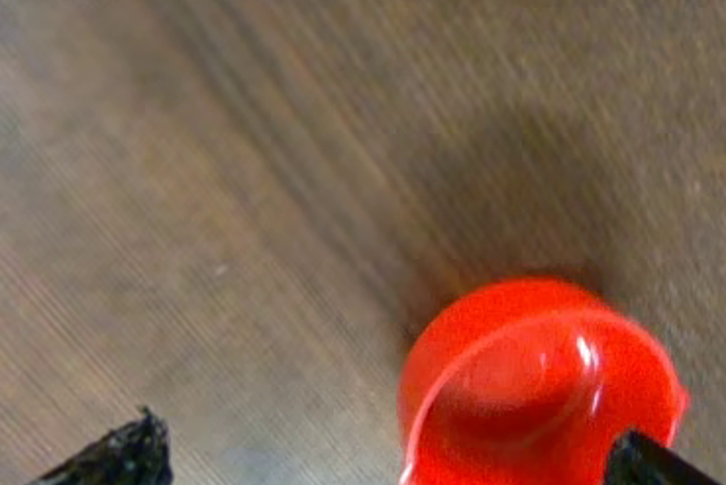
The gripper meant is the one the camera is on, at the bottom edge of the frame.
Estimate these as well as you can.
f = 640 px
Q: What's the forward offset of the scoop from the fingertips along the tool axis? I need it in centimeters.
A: 5.3
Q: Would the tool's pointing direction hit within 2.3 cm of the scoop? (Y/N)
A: N
